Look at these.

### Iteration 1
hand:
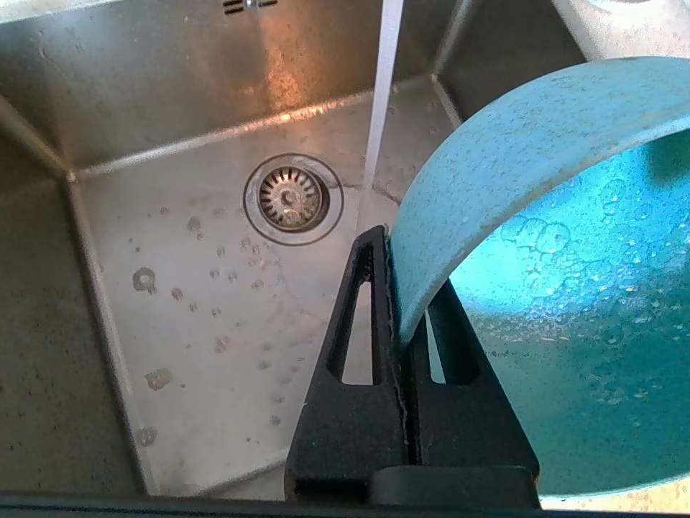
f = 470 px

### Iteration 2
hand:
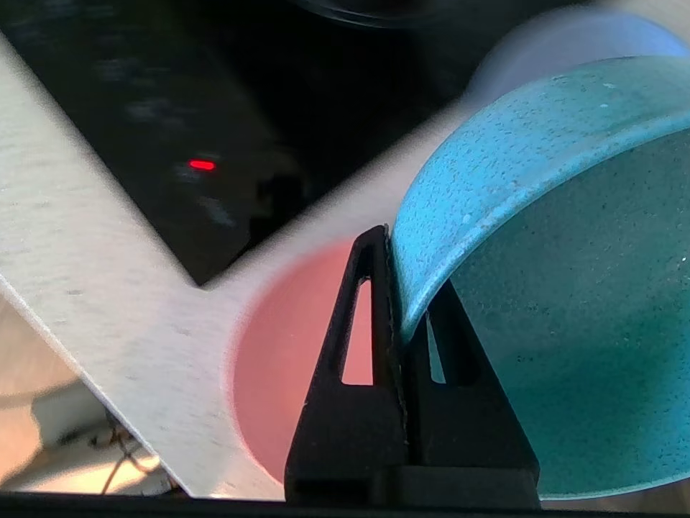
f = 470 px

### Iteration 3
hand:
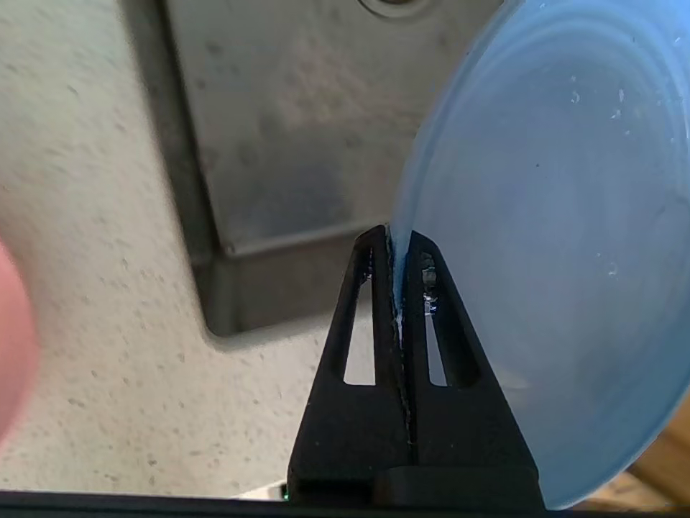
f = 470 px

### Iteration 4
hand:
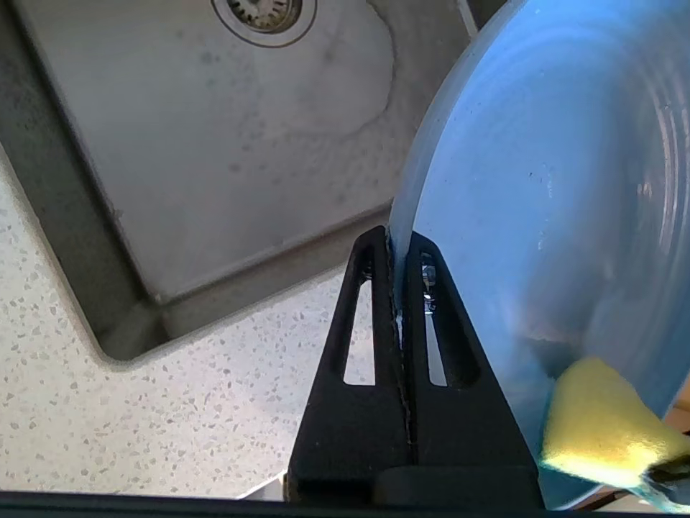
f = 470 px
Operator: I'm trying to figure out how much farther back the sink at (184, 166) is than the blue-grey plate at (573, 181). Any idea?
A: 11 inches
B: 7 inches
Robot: A
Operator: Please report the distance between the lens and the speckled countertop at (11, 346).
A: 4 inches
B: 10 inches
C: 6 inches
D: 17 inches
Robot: B
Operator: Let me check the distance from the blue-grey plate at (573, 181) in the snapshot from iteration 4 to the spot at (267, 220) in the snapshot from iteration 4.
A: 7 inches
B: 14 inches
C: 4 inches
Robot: B
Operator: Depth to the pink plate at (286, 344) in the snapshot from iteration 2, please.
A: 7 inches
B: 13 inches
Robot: B
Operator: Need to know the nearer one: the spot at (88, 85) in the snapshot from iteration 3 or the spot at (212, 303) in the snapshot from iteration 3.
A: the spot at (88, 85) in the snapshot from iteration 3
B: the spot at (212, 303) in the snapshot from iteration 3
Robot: A
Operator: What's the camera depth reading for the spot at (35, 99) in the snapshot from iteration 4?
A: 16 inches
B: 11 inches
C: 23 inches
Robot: A
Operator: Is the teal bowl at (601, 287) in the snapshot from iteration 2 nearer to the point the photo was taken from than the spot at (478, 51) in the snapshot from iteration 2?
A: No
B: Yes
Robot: B
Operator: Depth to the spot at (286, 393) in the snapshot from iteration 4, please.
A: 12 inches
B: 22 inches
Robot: A
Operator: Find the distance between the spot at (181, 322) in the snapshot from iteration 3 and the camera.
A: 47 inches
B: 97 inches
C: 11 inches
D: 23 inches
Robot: C
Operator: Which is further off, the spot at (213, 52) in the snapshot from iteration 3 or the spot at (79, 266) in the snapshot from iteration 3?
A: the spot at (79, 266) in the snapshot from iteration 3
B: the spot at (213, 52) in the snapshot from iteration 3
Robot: B
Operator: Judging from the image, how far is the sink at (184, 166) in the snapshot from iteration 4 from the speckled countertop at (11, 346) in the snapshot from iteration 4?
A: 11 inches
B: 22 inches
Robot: A
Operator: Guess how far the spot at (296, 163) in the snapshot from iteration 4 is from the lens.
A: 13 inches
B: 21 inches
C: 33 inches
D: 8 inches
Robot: B
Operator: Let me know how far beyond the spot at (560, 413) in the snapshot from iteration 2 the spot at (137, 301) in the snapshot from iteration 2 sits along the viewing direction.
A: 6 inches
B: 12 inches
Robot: A
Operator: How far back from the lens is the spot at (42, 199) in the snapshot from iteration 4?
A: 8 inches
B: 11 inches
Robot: B
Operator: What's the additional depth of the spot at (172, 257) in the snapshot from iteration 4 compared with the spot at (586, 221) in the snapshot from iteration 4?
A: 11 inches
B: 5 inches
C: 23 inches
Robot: A
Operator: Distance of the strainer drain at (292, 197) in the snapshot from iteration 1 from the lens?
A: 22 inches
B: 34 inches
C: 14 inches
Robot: A
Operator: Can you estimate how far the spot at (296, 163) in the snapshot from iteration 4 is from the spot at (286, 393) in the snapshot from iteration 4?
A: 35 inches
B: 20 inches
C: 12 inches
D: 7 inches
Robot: C
